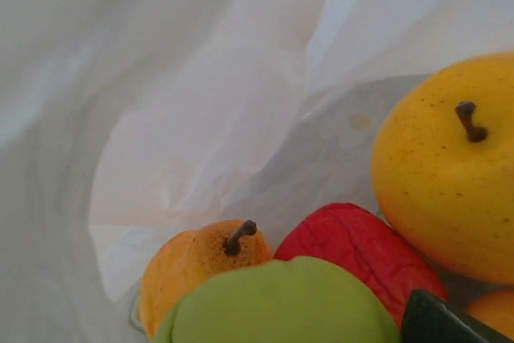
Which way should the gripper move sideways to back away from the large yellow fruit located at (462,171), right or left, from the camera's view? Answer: Left.
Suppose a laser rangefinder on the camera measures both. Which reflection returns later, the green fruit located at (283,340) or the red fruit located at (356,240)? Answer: The red fruit.
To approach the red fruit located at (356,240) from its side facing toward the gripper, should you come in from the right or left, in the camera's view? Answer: Left.
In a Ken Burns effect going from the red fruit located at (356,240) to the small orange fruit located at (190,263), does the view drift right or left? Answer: Left.
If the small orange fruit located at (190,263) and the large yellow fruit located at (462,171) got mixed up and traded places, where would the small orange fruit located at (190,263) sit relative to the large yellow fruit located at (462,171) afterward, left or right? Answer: Right.
